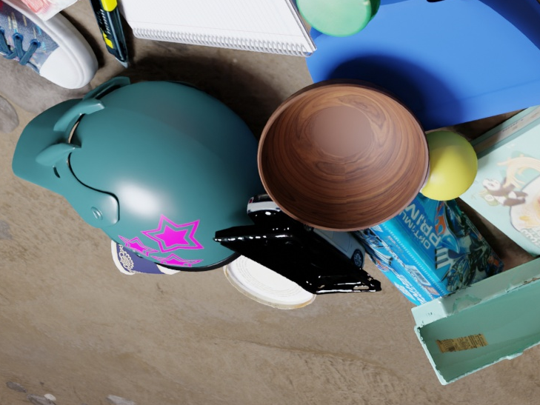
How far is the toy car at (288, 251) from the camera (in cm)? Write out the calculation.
Opposite edges: (247, 214), (381, 288)
True size ≈ 15.7 cm
Size in the image = sqrt((381 - 247)^2 + (288 - 214)^2) = 153 px
Focal length ≈ 680 px
Distance from the camera = focal length * true size / size in the image = 680 * 15.7 / 153 = 69.8 cm
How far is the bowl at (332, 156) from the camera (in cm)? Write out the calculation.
Opposite edges: (257, 156), (429, 156)
True size ≈ 15.4 cm
Size in the image = 429 - 257 = 172 px
Distance from the camera = focal length * true size / size in the image = 680 * 15.4 / 172 = 60.9 cm
